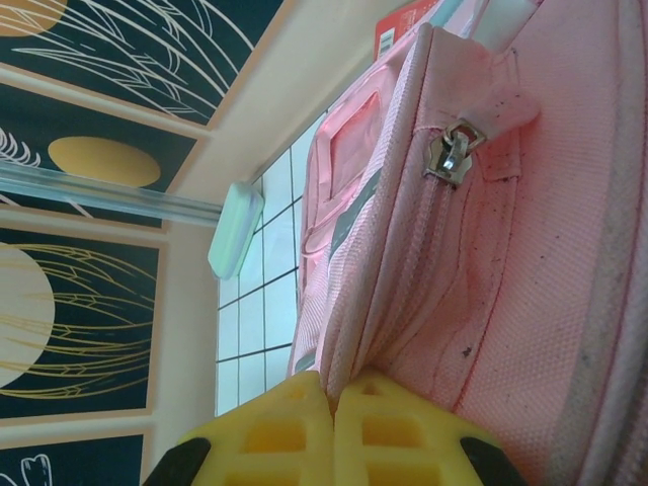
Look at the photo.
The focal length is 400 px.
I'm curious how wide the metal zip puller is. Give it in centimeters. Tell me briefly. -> The metal zip puller is roughly 1 centimetre across.
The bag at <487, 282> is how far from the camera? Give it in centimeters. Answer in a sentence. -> Relative to the camera, the bag at <487, 282> sits at a depth of 10 centimetres.
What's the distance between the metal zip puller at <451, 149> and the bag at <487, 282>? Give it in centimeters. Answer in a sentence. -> Measured point to point, the metal zip puller at <451, 149> and the bag at <487, 282> are 3 centimetres apart.
